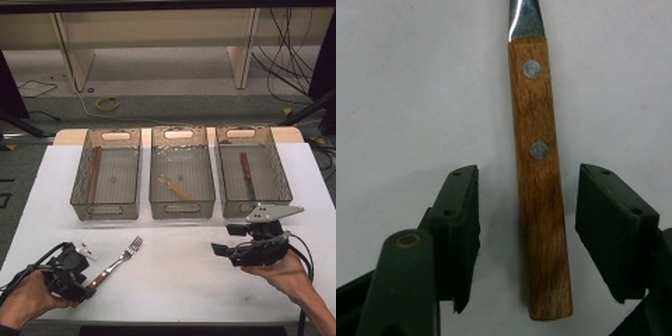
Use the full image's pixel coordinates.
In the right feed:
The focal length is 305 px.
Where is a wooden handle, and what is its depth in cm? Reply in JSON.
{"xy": [541, 210], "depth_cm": 10.7}
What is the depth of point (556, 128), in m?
0.12
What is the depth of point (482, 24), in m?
0.11
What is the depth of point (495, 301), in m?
0.12
